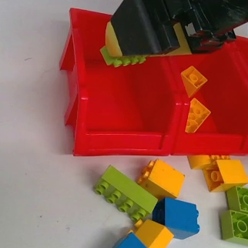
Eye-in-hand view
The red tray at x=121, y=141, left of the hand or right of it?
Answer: right
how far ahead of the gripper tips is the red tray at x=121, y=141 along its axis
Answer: 22.1 centimetres
